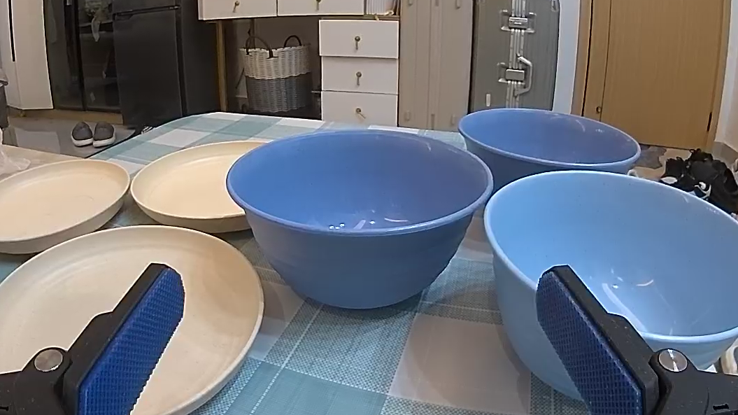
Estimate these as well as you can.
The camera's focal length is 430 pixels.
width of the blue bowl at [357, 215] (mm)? 128 mm
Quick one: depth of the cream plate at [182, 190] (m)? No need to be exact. 0.46 m
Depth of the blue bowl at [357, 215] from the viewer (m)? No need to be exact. 0.37 m
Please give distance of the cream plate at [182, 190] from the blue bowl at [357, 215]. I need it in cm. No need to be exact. 22 cm
